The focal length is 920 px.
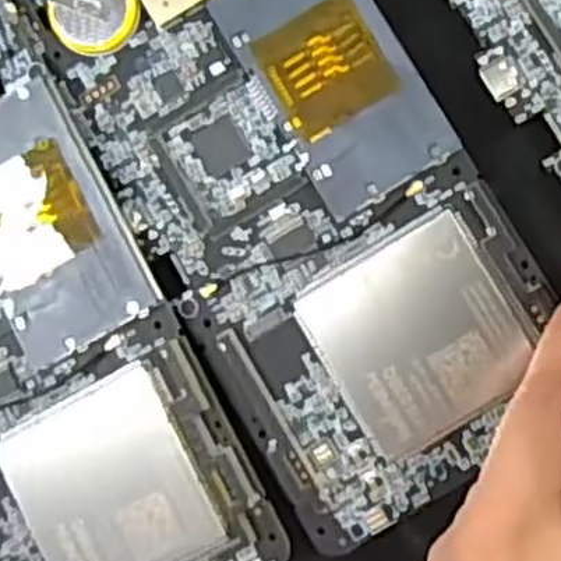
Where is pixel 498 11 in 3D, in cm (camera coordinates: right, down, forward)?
(4.8, -5.9, 19.4)

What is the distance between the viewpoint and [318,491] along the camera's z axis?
0.207m

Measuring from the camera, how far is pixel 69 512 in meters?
0.212

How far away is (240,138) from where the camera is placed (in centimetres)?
20.5

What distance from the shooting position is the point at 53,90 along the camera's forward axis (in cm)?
20.8

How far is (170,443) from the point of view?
0.209 metres

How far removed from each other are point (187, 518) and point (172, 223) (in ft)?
0.207

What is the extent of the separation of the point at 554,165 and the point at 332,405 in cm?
7.2

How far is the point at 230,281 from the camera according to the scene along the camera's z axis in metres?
0.208

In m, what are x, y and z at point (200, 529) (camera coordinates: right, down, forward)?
(-0.016, 0.052, 0.206)

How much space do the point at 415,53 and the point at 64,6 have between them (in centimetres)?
8.0

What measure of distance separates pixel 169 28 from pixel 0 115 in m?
0.042

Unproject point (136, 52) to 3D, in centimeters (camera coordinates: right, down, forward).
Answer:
(-3.3, -5.2, 20.7)

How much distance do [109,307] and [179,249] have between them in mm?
20

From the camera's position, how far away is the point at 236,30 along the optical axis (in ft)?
0.654

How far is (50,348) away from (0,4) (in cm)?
7.8

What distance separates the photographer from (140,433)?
0.209 meters

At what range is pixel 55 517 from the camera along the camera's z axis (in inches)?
8.38
